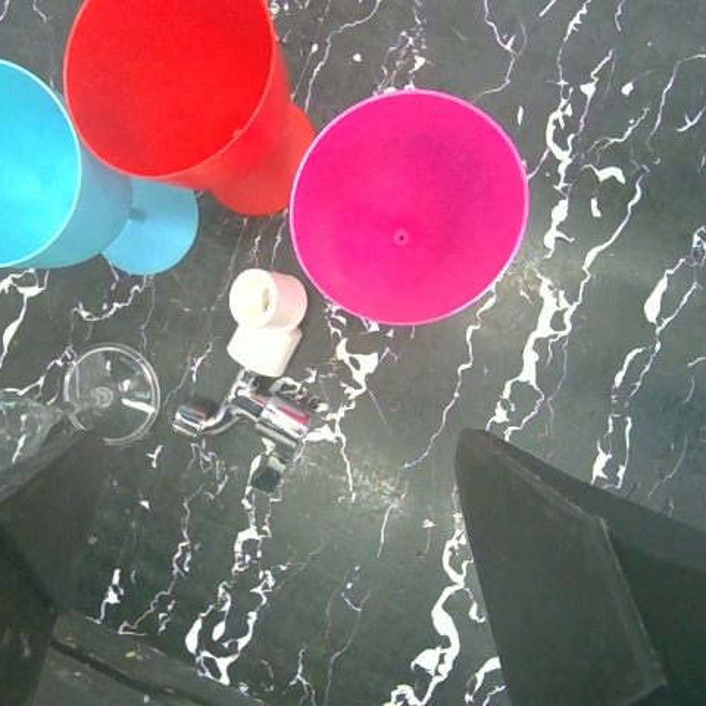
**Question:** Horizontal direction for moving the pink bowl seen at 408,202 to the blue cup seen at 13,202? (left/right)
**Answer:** left

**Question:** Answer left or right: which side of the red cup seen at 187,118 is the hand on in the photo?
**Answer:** right

